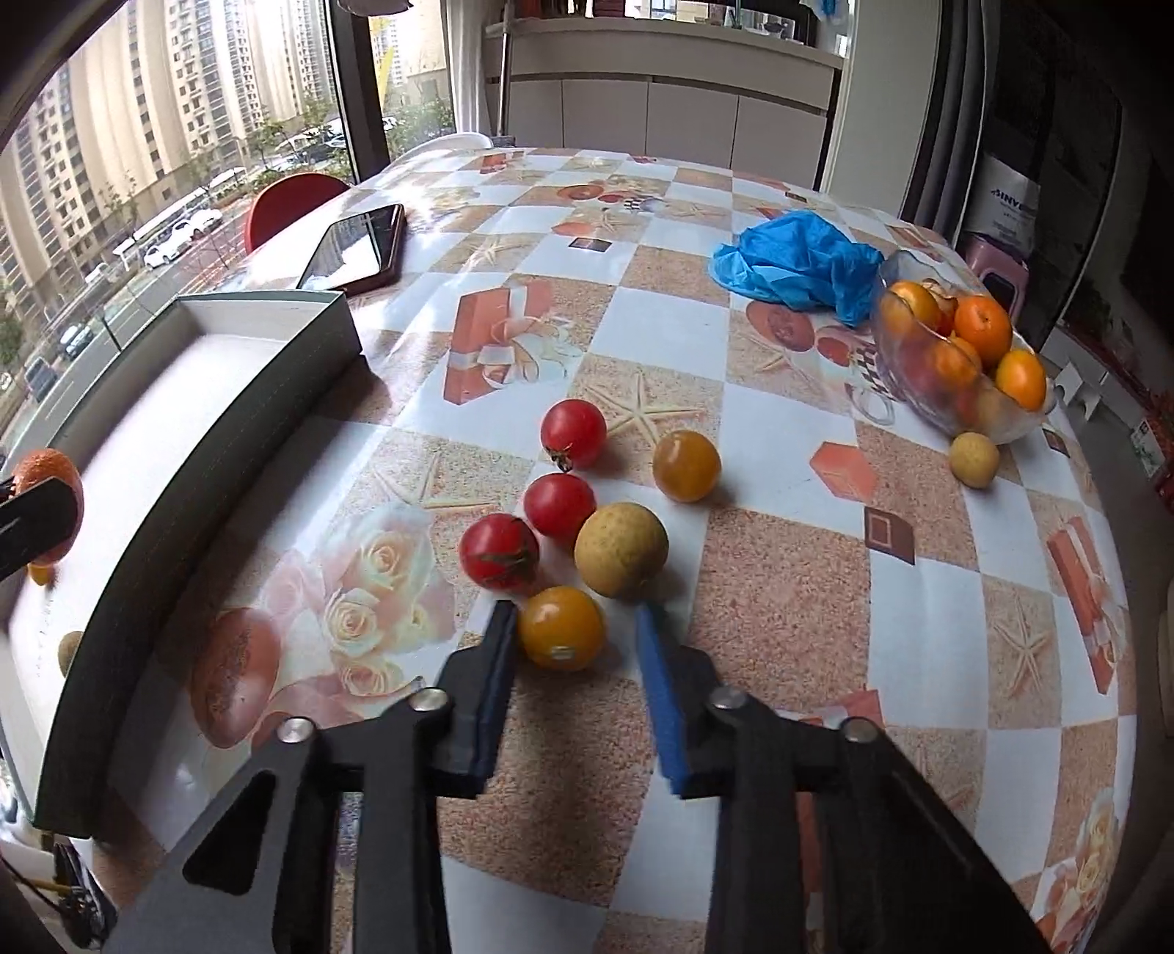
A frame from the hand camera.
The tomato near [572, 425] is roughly 22 mm across.
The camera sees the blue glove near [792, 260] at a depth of 214 mm.
